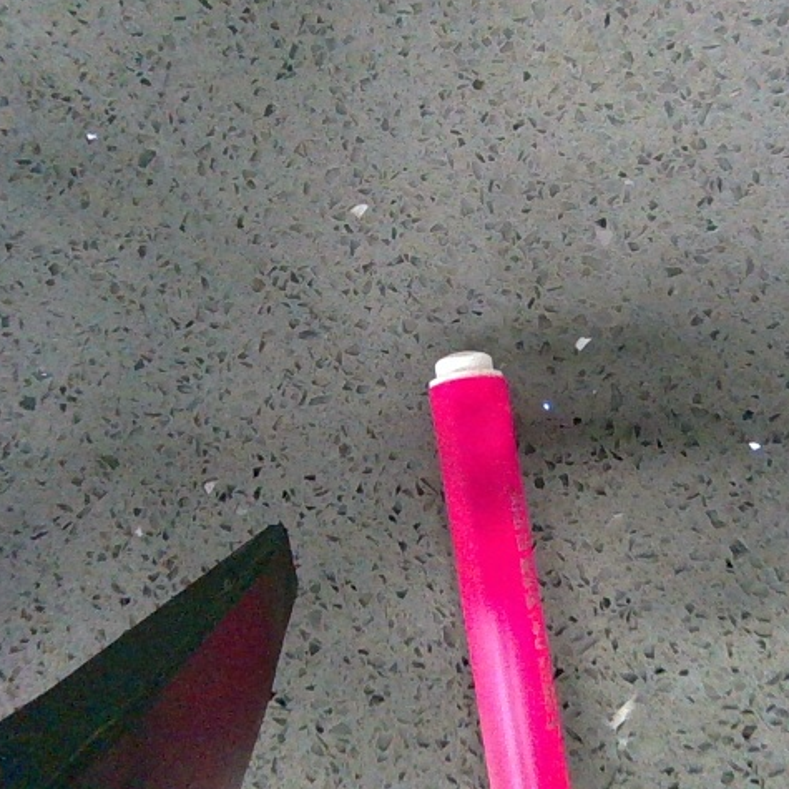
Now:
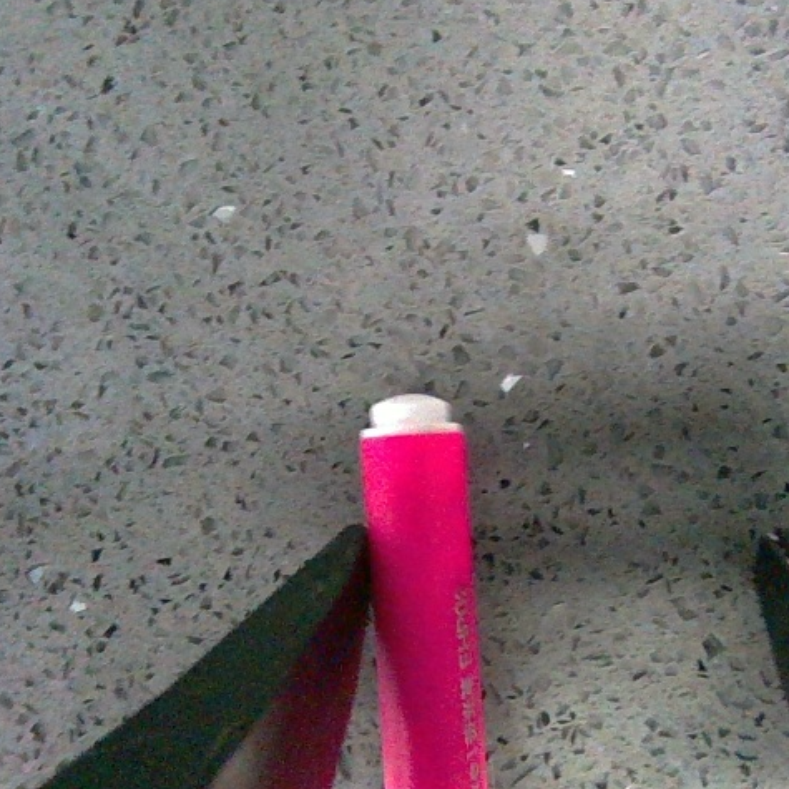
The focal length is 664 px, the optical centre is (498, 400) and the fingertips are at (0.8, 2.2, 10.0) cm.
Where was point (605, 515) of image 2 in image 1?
[655, 446]
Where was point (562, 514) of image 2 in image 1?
[622, 444]
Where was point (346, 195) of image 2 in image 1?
[455, 197]
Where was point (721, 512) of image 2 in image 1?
[745, 445]
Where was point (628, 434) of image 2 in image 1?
[674, 384]
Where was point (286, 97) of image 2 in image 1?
[409, 121]
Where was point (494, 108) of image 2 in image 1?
[571, 132]
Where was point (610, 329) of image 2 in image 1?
[660, 303]
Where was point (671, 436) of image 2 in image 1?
[707, 386]
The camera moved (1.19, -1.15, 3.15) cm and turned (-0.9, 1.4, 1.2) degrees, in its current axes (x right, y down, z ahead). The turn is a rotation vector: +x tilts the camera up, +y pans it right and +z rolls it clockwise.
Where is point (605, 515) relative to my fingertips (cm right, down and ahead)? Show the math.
Same point in image 1: (655, 446)
Lens distortion: small
Without the rotation = (655, 446) rotated by (0.9, -1.4, -1.2) degrees = (639, 432)
Disparity in y = 432 - 515 = -83 px
Pixels from centre = 432 - 400 = 32 px
Depth = (focal length * move down - pixels from centre * move ahead) / disparity = (664 * (-1.15) - 32 * 3.15) / (-83) = (-763.6 - 100.8) / (-83) = -864.4 / (-83) = 10.4 cm
Right of the camera = (x - centre x) * depth / focal length = (605 - 498) * 10.4 / 664 = 1.7 cm
Down from the camera = (y - centre y) * depth / focal length = (515 - 400) * 10.4 / 664 = 1.8 cm
Offset = (right, down, depth) - fingertips = (1.7, 1.8, 10.4) - (0.8, 2.2, 10.0) = (0.9, -0.4, 0.4) cm
Would the fingertips close on that exact spot? maybe
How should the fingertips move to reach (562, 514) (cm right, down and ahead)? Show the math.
Same point in image 1: (622, 444)
Lens distortion: small
Without the rotation = (622, 444) rotated by (0.9, -1.4, -1.2) degrees = (606, 431)
Disparity in y = 431 - 514 = -83 px
Pixels from centre = 431 - 400 = 31 px
Depth = (focal length * move down - pixels from centre * move ahead) / disparity = (664 * (-1.15) - 31 * 3.15) / (-83) = (-763.6 - 97.65) / (-83) = -861.25 / (-83) = 10.4 cm
Right of the camera = (x - centre x) * depth / focal length = (562 - 498) * 10.4 / 664 = 1.0 cm
Down from the camera = (y - centre y) * depth / focal length = (514 - 400) * 10.4 / 664 = 1.8 cm
Offset = (right, down, depth) - fingertips = (1.0, 1.8, 10.4) - (0.8, 2.2, 10.0) = (0.2, -0.4, 0.4) cm
Would the fingertips close on that exact spot? maybe
